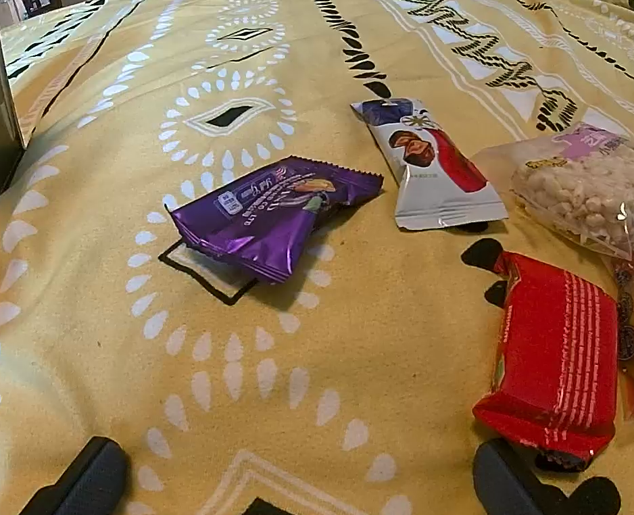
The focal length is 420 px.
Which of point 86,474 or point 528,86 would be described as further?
point 528,86

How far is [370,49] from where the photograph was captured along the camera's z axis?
30.4 centimetres

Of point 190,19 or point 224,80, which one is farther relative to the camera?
point 190,19

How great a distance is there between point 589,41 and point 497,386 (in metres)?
0.522

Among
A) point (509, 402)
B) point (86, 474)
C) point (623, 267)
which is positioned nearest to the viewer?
point (86, 474)

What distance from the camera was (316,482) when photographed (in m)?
0.086

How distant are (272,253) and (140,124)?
13.8 cm

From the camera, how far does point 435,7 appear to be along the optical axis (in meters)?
0.436

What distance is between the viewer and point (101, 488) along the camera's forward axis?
7.6cm

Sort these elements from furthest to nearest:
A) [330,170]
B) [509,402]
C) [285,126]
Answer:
[285,126] → [330,170] → [509,402]

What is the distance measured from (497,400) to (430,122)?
0.128 metres

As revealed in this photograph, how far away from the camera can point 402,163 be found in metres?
0.160

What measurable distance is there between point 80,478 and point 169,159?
146mm

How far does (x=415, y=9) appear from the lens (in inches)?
16.68

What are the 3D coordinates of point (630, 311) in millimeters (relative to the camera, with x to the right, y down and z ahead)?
(108, 13, 112)

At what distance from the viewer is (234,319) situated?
0.120 metres

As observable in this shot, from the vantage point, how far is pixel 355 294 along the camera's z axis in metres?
0.127

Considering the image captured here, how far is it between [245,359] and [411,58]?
276 millimetres

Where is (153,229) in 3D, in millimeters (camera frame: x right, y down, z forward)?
(-61, -12, 148)

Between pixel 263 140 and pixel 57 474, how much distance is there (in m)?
0.162

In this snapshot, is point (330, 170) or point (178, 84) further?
point (178, 84)

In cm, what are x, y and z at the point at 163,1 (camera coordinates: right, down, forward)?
(-22.6, -40.9, 52.5)

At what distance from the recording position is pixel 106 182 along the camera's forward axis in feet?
0.556
